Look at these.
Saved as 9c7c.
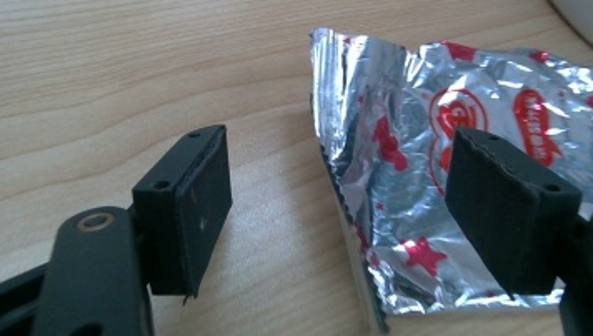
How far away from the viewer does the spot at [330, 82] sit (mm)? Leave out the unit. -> 115
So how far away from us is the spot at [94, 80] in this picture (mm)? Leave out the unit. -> 130
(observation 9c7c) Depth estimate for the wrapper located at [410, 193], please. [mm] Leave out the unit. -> 127
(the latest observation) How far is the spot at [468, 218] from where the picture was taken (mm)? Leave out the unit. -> 92
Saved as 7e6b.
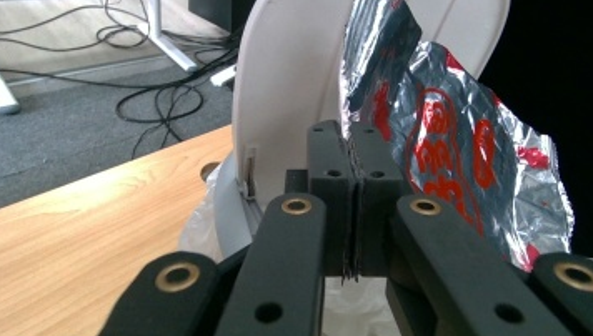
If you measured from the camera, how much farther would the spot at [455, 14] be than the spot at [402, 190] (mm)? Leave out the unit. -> 96
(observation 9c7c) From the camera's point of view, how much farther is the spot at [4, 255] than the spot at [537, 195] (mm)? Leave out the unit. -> 34
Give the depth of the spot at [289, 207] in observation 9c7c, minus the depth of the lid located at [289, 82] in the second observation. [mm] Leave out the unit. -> -42
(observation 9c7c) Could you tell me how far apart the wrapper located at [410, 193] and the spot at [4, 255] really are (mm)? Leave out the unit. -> 123
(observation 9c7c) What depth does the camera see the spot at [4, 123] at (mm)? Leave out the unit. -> 118
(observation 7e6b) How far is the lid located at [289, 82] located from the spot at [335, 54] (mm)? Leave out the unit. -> 26
